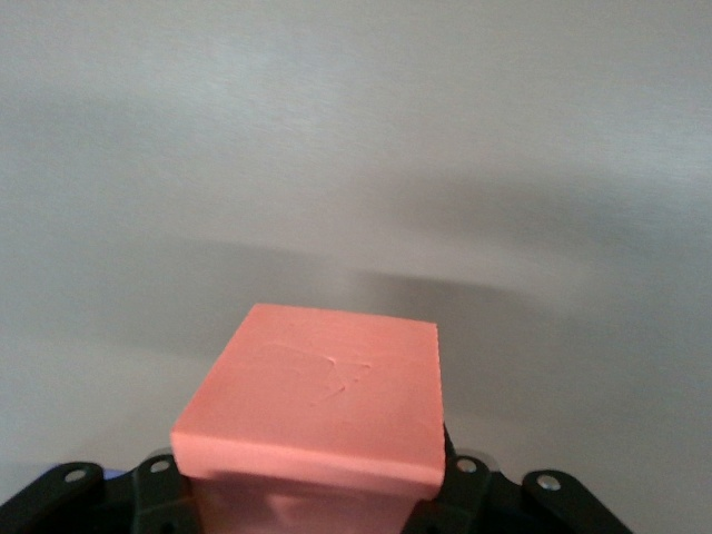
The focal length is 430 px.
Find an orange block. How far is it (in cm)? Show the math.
Location: (309, 428)
Opposite edges: (179, 419), (442, 419)
Size in pixels = 442 - 179 = 263 px
Actual size ≈ 6.2 cm
Distance = focal length * actual size / size in pixels = 430 * 6.2 / 263 = 10.1 cm
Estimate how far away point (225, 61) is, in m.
0.220
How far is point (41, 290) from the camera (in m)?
0.269
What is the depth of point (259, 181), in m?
0.235
